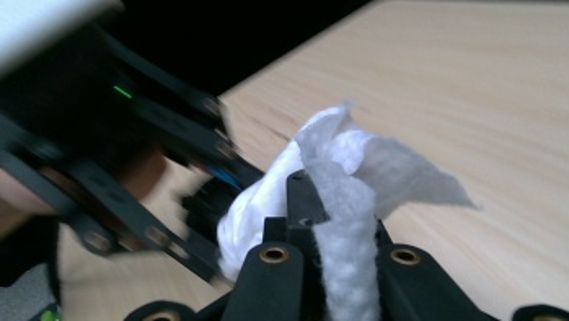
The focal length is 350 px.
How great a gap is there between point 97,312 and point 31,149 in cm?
20.4

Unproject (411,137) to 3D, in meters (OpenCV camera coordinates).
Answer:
(0.112, -0.020, 0.313)

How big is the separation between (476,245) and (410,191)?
0.503 ft

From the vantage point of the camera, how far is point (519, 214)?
22.3 cm

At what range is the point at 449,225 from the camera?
0.235m

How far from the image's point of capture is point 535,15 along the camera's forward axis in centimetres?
39.5

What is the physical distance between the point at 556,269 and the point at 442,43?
11.99 inches

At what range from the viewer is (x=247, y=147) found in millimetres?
396

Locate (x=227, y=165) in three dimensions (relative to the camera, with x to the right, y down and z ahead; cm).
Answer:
(-2.5, 0.2, 15.8)

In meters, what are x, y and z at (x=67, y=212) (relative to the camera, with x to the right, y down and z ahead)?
(-0.087, 0.021, 0.140)

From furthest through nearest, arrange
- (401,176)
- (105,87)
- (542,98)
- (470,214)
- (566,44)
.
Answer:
(566,44)
(542,98)
(470,214)
(105,87)
(401,176)

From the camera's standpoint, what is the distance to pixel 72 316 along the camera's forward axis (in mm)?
293

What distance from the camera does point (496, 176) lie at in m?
0.251

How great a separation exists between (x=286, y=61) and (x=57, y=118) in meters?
0.435

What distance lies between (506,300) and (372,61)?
0.327m

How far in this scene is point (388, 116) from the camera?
34.8 centimetres

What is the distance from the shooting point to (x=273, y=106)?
0.448 m

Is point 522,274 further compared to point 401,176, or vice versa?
point 522,274

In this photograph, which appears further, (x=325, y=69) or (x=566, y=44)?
(x=325, y=69)

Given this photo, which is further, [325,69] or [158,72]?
[325,69]

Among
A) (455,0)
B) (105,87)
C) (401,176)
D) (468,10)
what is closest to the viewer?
(401,176)

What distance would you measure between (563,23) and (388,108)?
199mm

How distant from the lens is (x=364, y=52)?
0.472 metres
